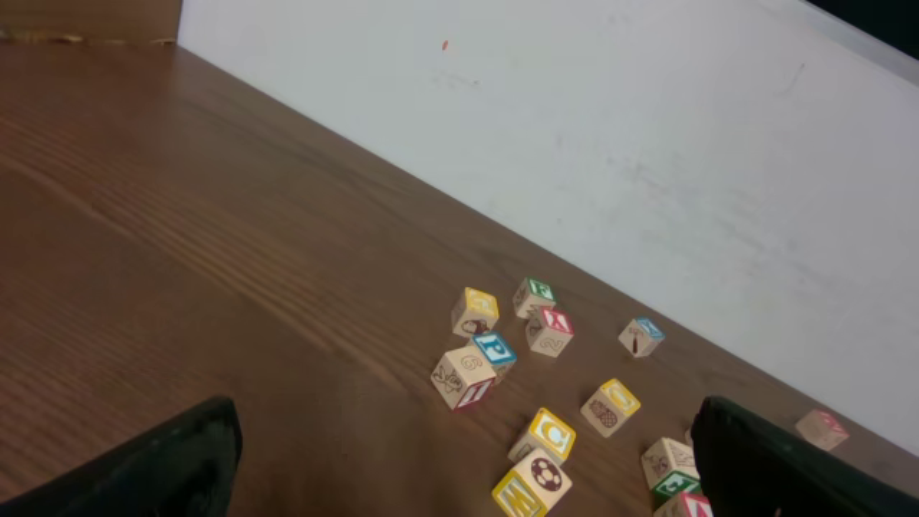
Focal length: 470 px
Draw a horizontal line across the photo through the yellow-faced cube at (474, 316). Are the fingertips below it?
Yes.

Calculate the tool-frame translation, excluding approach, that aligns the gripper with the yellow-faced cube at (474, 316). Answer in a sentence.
Go 1.0 cm right and 14.2 cm down.

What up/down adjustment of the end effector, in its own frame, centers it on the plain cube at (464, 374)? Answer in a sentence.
It's 13.9 cm down in the gripper's frame.

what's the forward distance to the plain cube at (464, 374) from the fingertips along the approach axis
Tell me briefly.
18.1 cm more.

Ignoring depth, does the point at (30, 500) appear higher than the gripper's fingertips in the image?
No.

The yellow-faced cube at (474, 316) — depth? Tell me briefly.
Looks like 39.0 cm.

